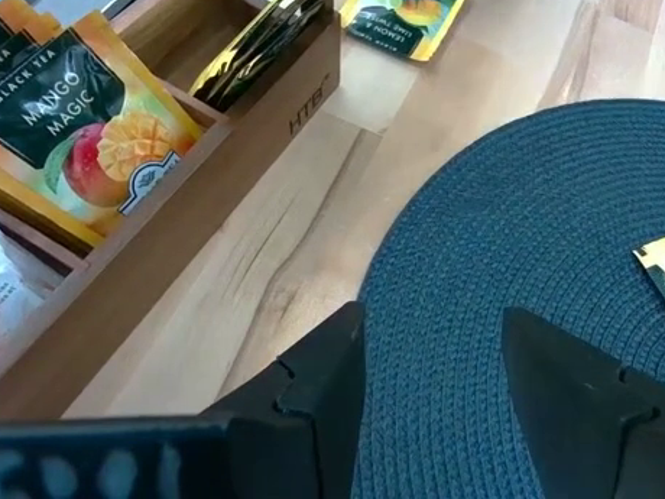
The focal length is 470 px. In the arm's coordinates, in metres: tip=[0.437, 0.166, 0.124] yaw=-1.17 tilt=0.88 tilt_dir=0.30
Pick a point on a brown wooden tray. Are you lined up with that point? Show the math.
Brown wooden tray: pixel (243, 116)
Spot straight below the gripper: (395, 411)
Offset right in the image: about -0.070 m
Offset up in the image: about 0.107 m
Image right, in the arm's axes = (cos(yaw), sin(yaw)) = (cos(-1.17), sin(-1.17)) = (0.390, -0.921)
Image up, in the arm's axes = (-sin(yaw), cos(yaw)) = (0.921, 0.390)
Move = offset right * image right + offset up * image up = -0.070 * (0.390, -0.921) + 0.107 * (0.921, 0.390) = (0.071, 0.106) m
Goal = tip + move = (0.437, 0.166) + (0.071, 0.106) = (0.508, 0.272) m
Length of the move = sqrt(0.071^2 + 0.106^2) = 0.128 m
Lined up (within 0.02 m)? 0.128 >= 0.02, so no
